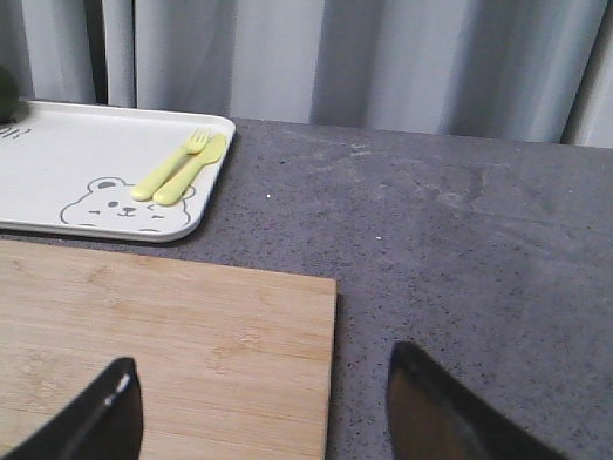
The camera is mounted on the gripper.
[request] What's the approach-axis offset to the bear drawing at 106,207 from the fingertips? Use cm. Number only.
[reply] 40.1
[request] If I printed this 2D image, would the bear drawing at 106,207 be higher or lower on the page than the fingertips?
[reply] higher
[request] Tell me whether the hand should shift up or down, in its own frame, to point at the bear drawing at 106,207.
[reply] down
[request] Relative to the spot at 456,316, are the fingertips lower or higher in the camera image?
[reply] lower
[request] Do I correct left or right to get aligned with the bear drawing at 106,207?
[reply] left
